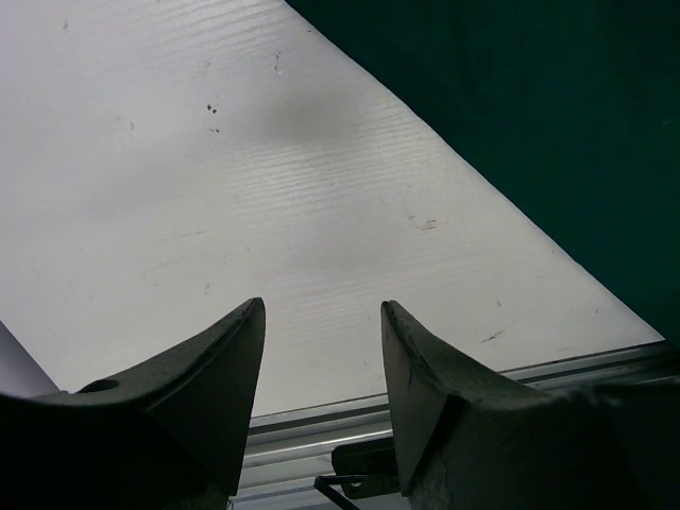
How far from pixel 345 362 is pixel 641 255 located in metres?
0.206

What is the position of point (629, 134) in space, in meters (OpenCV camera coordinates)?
(0.155, -0.067, 0.220)

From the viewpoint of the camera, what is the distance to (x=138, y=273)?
0.847 feet

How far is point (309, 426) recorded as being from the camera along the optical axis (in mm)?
342

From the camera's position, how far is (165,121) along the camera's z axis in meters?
0.211

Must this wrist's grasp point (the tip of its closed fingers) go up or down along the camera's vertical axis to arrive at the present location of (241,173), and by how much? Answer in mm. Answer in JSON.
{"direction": "up", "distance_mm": 64}

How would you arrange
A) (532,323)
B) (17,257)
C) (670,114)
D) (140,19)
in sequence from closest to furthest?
(140,19)
(670,114)
(17,257)
(532,323)

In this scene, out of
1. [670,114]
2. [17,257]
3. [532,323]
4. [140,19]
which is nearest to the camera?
[140,19]

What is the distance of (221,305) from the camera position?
272 millimetres

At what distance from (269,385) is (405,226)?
0.160 meters

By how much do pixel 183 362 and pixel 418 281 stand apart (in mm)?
199

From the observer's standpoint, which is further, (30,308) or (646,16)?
(30,308)

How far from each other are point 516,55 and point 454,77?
0.031 meters

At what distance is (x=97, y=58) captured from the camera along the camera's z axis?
195mm

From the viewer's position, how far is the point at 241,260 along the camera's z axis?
10.06 inches

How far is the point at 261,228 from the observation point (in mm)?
245

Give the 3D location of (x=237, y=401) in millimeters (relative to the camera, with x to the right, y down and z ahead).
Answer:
(-27, 38, 111)

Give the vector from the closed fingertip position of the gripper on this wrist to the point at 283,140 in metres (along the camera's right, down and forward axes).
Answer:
(-0.024, -0.079, 0.069)

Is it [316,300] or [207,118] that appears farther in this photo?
[316,300]

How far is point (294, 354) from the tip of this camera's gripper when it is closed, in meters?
0.159

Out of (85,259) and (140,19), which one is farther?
(85,259)

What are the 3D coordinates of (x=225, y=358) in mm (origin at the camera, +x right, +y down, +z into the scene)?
(-27, 24, 100)

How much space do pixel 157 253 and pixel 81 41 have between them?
0.375ft

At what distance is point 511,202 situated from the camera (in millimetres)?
241

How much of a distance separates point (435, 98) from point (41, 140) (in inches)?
8.00

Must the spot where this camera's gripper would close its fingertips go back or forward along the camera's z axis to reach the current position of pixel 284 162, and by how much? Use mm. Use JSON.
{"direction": "forward", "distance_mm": 75}

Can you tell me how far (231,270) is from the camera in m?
0.259
